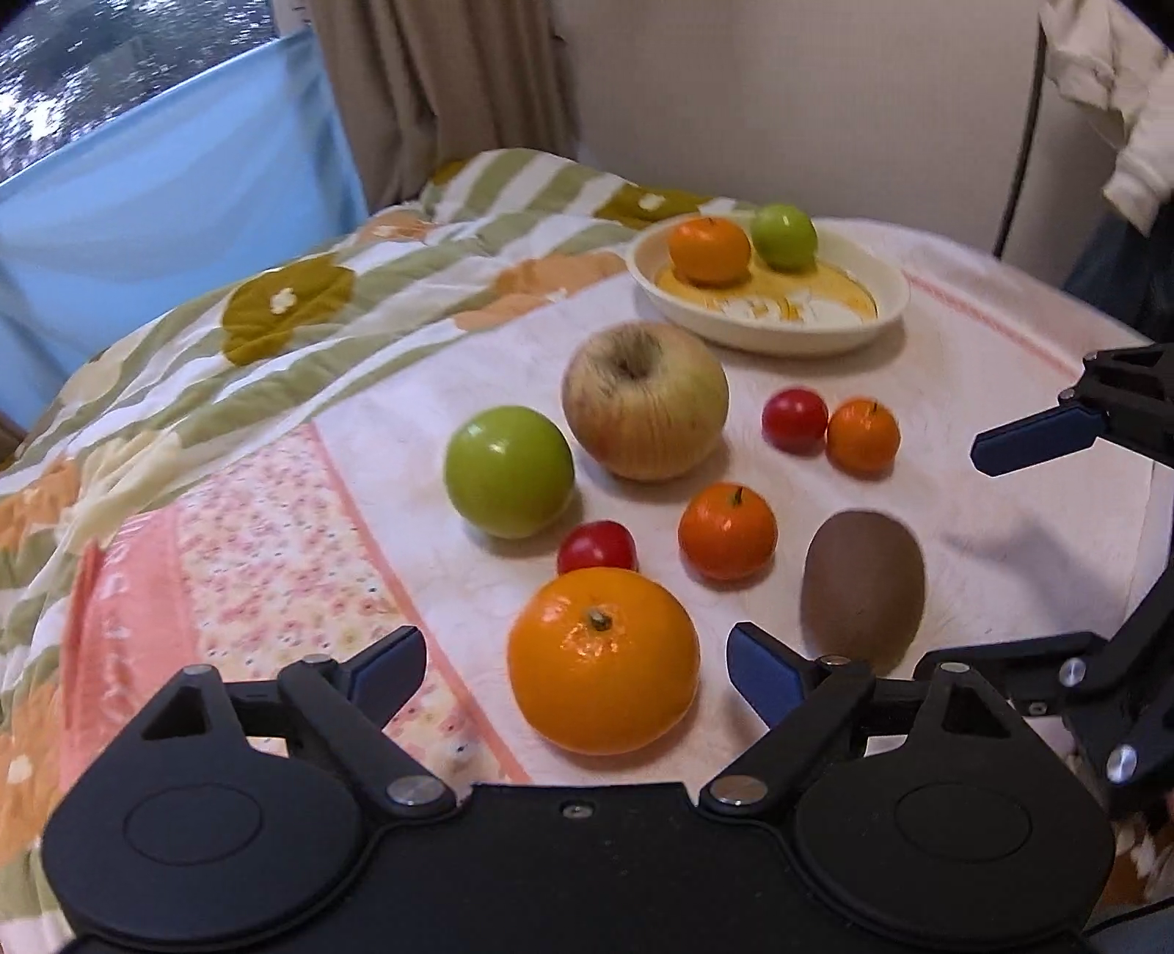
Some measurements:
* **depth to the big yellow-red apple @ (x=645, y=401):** 21 cm
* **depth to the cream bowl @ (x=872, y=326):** 27 cm
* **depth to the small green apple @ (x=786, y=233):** 35 cm
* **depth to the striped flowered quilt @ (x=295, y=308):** 78 cm
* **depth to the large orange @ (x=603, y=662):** 15 cm
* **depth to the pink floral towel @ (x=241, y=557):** 25 cm
